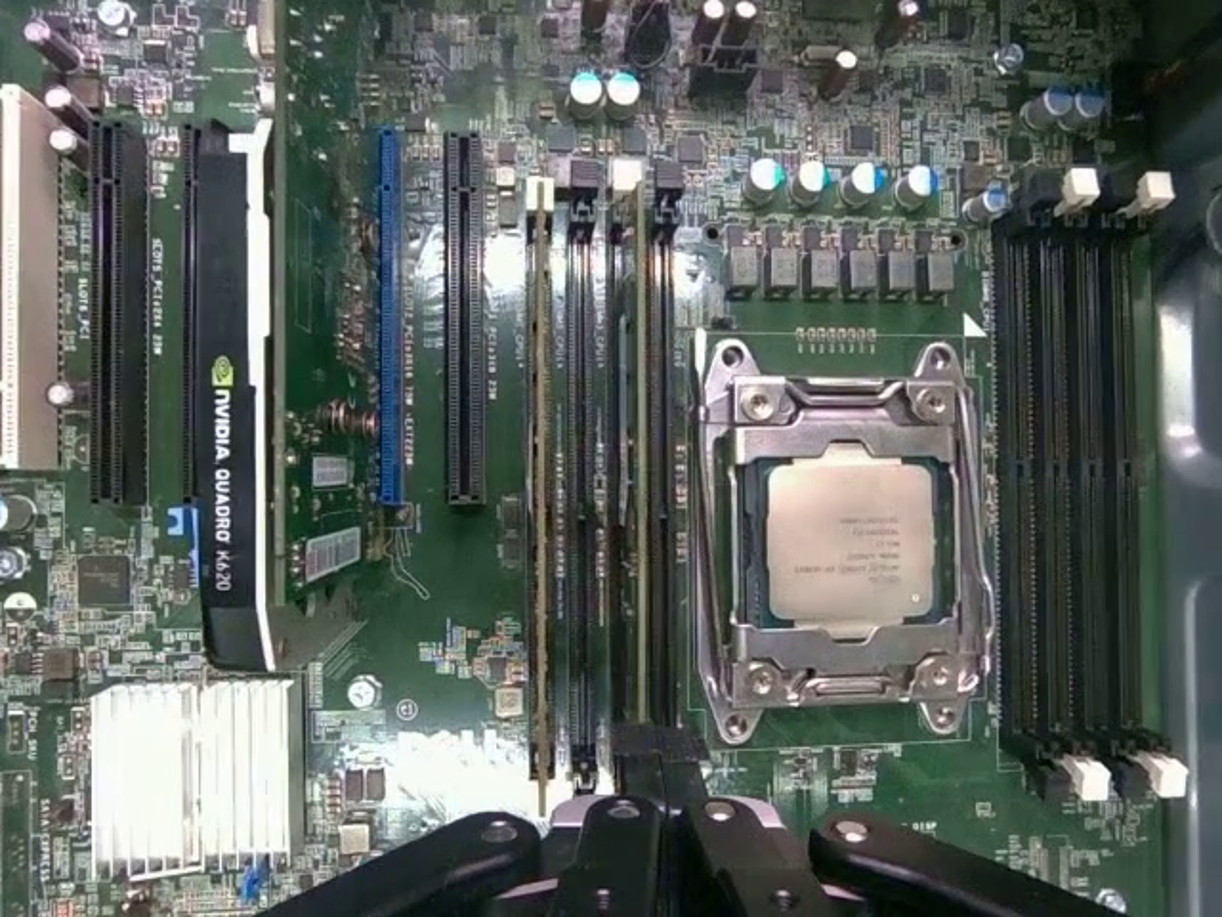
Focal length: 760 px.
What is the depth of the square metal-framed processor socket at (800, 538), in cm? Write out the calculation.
Actual size: about 7.6 cm
Endpoints: (695, 538), (982, 538)
Size in pixels = 982 - 695 = 287 px
Distance = focal length * actual size / size in pixels = 760 * 7.6 / 287 = 20.1 cm
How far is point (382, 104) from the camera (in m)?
0.189
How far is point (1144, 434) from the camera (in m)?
0.204
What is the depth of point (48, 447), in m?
0.175
